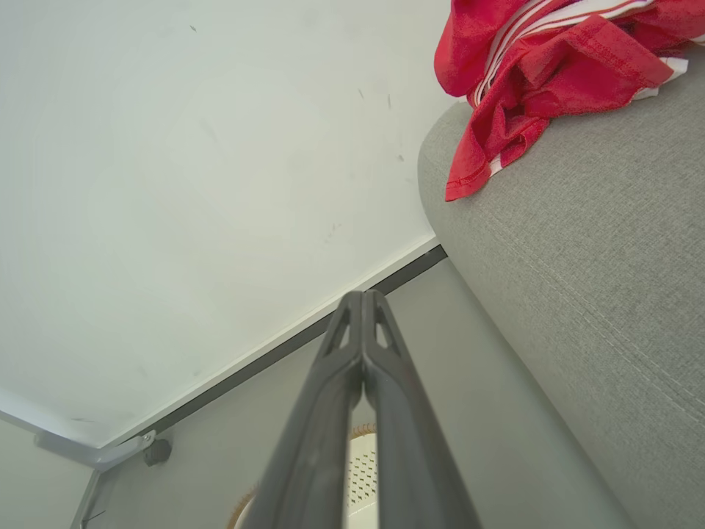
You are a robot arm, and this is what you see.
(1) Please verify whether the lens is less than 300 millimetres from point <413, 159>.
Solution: No
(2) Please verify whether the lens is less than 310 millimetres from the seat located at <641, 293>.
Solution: Yes
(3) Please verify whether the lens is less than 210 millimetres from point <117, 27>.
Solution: No
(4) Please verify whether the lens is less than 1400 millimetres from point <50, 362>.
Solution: Yes
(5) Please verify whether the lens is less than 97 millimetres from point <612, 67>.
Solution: No
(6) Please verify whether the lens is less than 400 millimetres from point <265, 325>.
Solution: No
